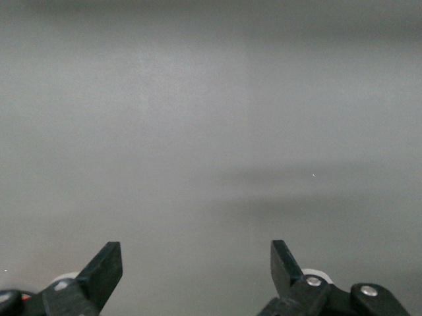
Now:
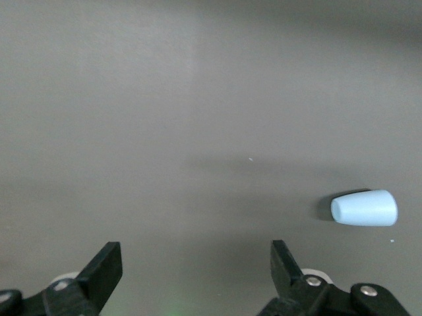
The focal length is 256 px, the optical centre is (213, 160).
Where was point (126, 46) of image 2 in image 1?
[183, 86]
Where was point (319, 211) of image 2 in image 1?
[392, 219]
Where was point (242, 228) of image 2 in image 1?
[314, 246]
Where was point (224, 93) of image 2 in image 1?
[281, 115]
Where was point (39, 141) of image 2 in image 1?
[110, 186]
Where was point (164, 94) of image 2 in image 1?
[223, 125]
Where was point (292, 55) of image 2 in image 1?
[343, 69]
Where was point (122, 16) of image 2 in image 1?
[177, 60]
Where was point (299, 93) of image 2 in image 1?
[354, 104]
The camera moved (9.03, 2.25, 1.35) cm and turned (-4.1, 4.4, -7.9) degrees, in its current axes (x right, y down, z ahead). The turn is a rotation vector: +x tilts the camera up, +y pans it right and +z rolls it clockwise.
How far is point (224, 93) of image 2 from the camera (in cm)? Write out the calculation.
In image 1: (281, 115)
Lens distortion: small
With the camera's turn undone = (281, 115) rotated by (4.1, -4.4, 7.9) degrees = (268, 105)
Disparity in x = 268 - 224 = 44 px
Pixels from centre = 268 - 213 = 55 px
Depth = (focal length * move right - pixels from centre * move ahead) / disparity = (256 * 9.03 - 55 * 1.35) / 44 = (2311.68 - 74.25) / 44 = 2237.43 / 44 = 50.9 cm
